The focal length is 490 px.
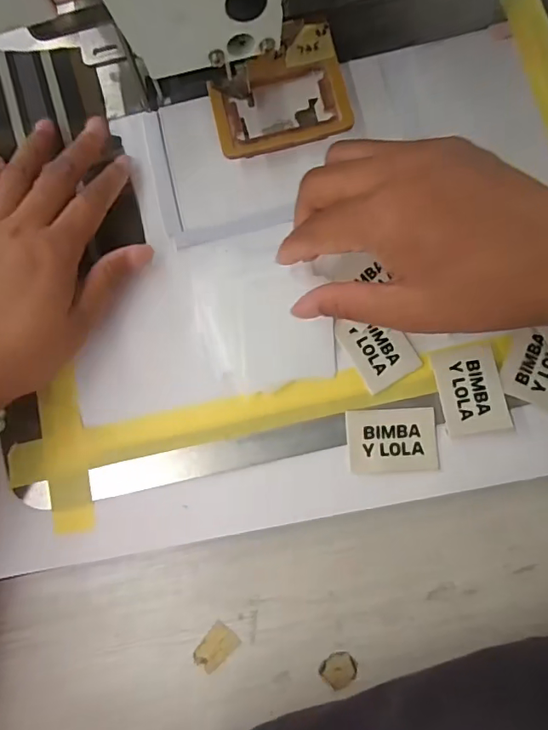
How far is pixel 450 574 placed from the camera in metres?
0.278

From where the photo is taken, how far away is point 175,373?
0.289 meters

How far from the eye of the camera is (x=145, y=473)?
11.03 inches

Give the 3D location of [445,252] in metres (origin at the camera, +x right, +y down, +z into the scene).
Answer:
(0.069, -0.045, 0.197)

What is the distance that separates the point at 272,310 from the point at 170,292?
2.51 inches

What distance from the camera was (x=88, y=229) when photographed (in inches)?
11.05

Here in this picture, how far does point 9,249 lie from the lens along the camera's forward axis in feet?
0.864

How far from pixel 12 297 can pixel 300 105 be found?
0.215 metres

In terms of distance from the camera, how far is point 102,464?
28.2 centimetres

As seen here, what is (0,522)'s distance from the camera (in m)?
0.283

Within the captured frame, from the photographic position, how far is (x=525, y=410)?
271 millimetres

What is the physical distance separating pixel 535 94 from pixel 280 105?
6.27 inches

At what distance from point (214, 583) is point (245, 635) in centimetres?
3.4

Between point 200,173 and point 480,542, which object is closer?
point 480,542

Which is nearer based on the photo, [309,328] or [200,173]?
[309,328]

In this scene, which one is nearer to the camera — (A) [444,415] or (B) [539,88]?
(A) [444,415]

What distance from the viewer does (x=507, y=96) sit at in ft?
1.004

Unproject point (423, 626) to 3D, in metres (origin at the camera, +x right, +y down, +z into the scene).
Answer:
(0.084, 0.147, 0.275)

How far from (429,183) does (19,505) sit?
0.906ft

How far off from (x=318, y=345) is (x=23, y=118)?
0.800 ft

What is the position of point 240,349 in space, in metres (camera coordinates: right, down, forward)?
(-0.020, -0.009, 0.284)
